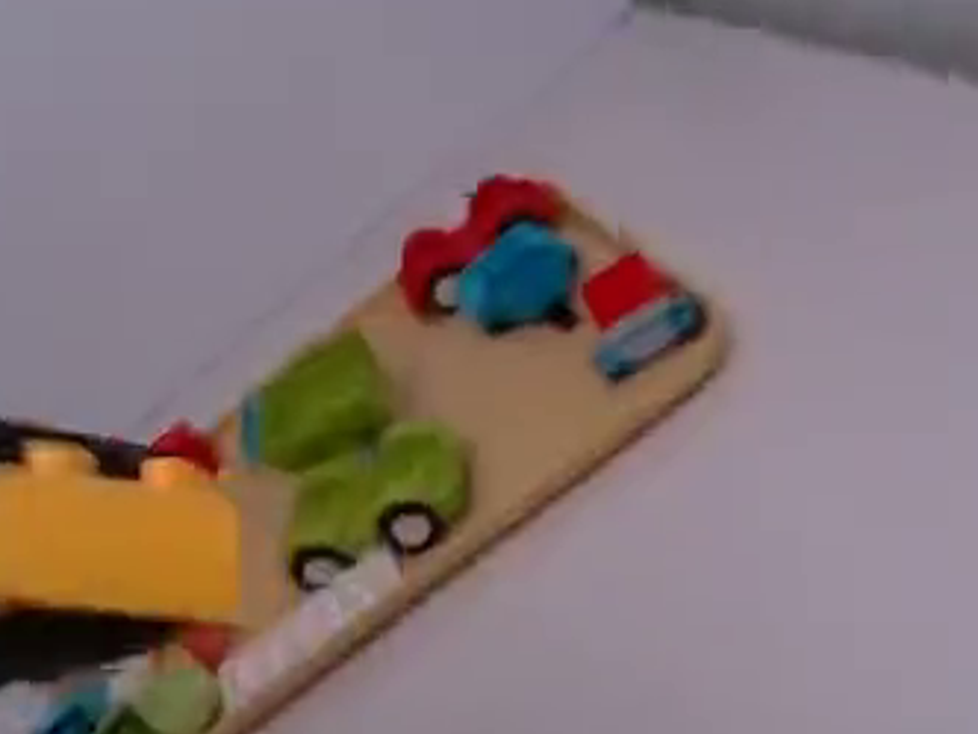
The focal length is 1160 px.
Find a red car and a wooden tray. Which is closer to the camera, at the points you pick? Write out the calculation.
Red car: at (505, 201), depth: about 62.8 cm
Wooden tray: at (525, 393), depth: about 54.2 cm
Compare the depths: 54.2 < 62.8
Closer: wooden tray
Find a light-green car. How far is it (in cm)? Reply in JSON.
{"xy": [393, 490], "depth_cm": 49.8}
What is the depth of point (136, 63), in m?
0.716
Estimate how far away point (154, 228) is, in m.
0.769
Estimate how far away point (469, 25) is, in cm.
76.2
